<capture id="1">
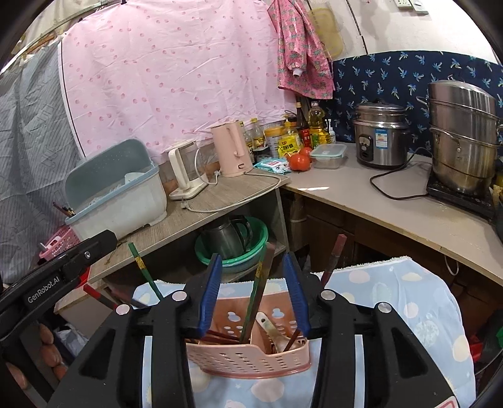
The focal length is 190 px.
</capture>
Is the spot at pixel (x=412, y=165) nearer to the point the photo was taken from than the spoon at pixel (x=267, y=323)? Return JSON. {"result": false}
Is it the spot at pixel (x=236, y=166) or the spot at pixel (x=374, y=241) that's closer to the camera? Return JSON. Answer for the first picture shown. {"result": "spot at pixel (x=374, y=241)"}
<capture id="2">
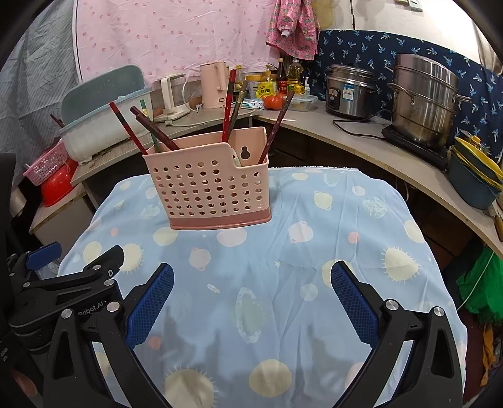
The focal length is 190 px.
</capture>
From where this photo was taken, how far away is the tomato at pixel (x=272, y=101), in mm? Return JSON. {"result_mm": 839}
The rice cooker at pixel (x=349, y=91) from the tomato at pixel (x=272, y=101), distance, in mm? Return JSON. {"result_mm": 373}
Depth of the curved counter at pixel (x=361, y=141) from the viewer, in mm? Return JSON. {"result_mm": 554}
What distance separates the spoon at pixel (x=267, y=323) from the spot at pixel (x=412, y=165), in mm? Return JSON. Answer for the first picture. {"result_mm": 878}
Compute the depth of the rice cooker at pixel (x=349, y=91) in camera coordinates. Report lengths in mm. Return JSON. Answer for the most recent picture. {"result_mm": 664}
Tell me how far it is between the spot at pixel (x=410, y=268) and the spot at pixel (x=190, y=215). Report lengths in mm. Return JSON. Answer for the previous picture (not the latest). {"result_mm": 649}
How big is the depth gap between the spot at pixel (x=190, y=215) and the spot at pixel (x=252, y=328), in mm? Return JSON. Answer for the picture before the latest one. {"result_mm": 420}
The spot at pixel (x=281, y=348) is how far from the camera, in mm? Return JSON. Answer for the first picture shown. {"result_mm": 220}
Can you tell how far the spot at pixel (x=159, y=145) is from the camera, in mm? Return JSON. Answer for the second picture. {"result_mm": 295}
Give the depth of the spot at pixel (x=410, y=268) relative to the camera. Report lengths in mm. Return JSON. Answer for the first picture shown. {"result_mm": 300}
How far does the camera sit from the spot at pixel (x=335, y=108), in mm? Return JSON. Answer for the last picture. {"result_mm": 761}
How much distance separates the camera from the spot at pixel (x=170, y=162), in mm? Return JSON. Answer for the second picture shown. {"result_mm": 255}
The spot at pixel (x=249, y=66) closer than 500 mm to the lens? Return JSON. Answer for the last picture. {"result": false}
